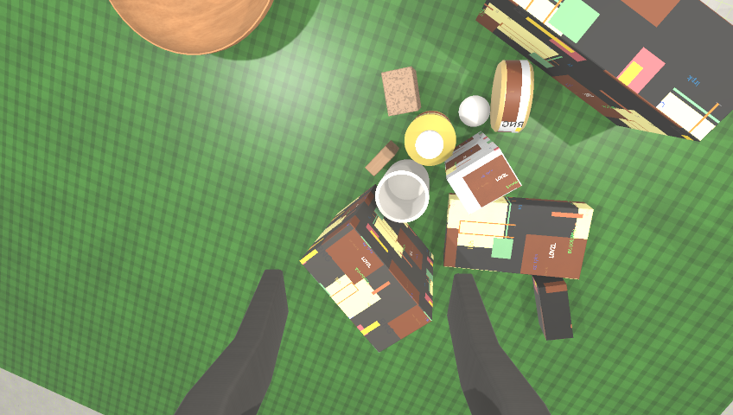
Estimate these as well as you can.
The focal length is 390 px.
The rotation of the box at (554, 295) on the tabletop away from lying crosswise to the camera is 76 degrees.
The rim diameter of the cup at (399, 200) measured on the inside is 59 millimeters.
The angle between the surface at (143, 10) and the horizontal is 52 degrees.
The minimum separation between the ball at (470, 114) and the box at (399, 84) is 50 millimeters.
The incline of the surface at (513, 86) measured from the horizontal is 16 degrees.
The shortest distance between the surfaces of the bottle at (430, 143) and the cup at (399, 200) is 14 millimeters.
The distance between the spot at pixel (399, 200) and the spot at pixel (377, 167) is 83 millimeters.
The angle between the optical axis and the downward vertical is 19 degrees.
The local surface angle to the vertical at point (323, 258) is 90 degrees.
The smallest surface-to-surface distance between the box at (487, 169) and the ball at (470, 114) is 10 millimeters.
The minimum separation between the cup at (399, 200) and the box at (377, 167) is 8 millimeters.
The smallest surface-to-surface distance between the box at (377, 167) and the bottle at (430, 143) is 19 millimeters.
